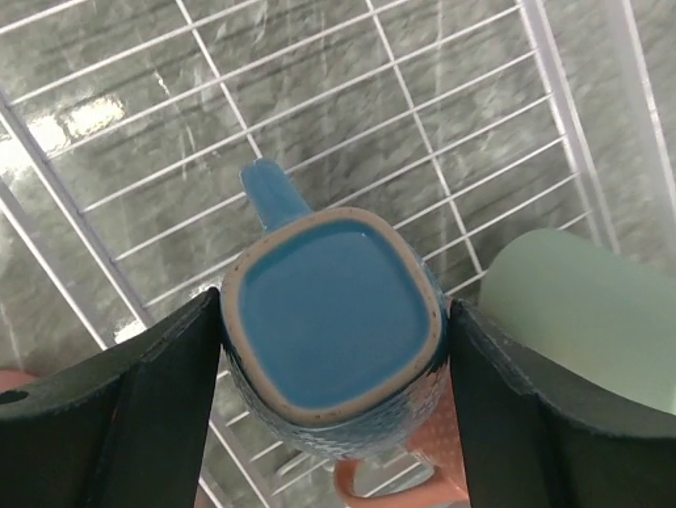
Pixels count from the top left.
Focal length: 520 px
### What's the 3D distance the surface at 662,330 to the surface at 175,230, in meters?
Straight line: 0.246 m.

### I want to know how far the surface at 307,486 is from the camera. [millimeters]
Close to 353 mm.

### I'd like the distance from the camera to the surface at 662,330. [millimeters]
201 mm or so.

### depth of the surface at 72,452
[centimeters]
Close to 6.9 cm.

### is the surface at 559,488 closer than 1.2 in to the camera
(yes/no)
no

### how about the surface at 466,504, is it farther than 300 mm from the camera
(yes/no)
yes

